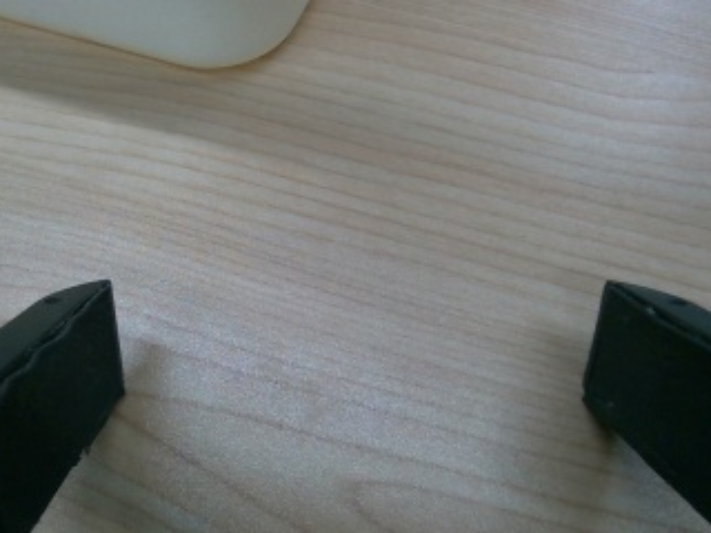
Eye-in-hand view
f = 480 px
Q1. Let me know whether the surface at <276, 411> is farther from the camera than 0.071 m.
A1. yes

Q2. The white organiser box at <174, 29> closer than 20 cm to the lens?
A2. yes

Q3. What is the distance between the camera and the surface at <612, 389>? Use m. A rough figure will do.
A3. approx. 0.08 m

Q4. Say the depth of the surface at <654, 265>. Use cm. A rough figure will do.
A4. approx. 11 cm

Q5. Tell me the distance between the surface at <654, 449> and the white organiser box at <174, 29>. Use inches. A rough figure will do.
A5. approx. 5 in

